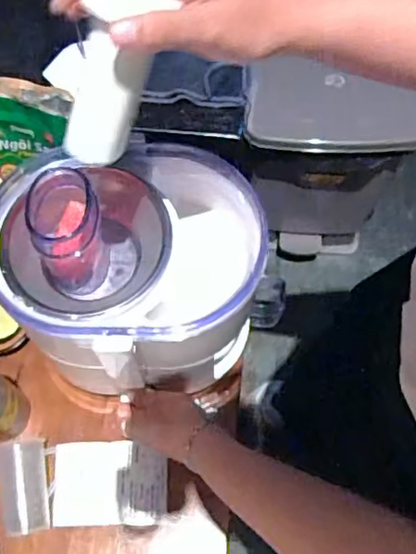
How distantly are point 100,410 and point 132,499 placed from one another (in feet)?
0.33

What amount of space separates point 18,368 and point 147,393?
193 mm

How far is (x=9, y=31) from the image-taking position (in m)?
0.67

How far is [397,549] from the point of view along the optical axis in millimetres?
384

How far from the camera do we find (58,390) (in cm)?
63.0

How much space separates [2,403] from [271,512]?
278 mm

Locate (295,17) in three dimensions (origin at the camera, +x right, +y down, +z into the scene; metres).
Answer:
(0.051, -0.157, 0.349)

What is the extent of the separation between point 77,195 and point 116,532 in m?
0.34

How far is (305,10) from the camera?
0.35 meters

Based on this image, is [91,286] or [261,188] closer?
[91,286]

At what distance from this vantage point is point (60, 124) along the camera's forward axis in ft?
1.86

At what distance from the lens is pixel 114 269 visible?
1.736ft

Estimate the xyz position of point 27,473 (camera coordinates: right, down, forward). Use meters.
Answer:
(-0.178, 0.192, 0.572)

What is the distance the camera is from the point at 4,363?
2.162ft

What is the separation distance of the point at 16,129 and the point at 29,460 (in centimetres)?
33.9

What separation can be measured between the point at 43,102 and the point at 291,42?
1.008ft

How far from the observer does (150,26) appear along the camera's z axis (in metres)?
0.30

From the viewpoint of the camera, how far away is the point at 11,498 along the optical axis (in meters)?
0.56

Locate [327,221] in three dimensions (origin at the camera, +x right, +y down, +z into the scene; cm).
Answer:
(25.2, -12.2, 127.7)
